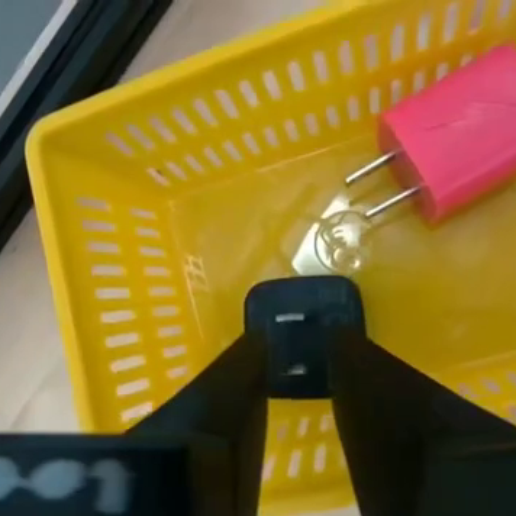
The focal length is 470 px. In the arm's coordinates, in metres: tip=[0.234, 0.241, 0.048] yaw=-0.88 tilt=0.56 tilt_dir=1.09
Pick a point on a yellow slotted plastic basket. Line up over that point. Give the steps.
Yellow slotted plastic basket: at (83, 189)
Spot straight below the gripper: (306, 346)
Error right in the image ~ -0.065 m
Error up in the image ~ 0.046 m
Image right, in the arm's axes = (cos(yaw), sin(yaw)) = (cos(-0.88), sin(-0.88)) = (0.637, -0.771)
Image up, in the arm's axes = (-sin(yaw), cos(yaw)) = (0.771, 0.637)
Move = error right * image right + error up * image up = -0.065 * (0.637, -0.771) + 0.046 * (0.771, 0.637) = (-0.006, 0.079) m
New position = tip + move = (0.234, 0.241) + (-0.006, 0.079) = (0.228, 0.320) m
Length of the move = sqrt((-0.006)**2 + 0.079**2) = 0.079 m
Lined up already (within 0.02 m)? 0.079 >= 0.02, so no
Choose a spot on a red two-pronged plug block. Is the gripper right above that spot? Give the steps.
Red two-pronged plug block: at (471, 129)
Spot straight below the gripper: (306, 346)
Error right in the image ~ 0.043 m
Error up in the image ~ 0.055 m
Image right, in the arm's axes = (cos(yaw), sin(yaw)) = (cos(-0.88), sin(-0.88)) = (0.637, -0.771)
Image up, in the arm's axes = (-sin(yaw), cos(yaw)) = (0.771, 0.637)
Move = error right * image right + error up * image up = 0.043 * (0.637, -0.771) + 0.055 * (0.771, 0.637) = (0.070, 0.002) m
New position = tip + move = (0.234, 0.241) + (0.070, 0.002) = (0.304, 0.243) m
Length of the move = sqrt(0.070**2 + 0.002**2) = 0.070 m
Lined up (within 0.02 m)? 0.070 >= 0.02, so no
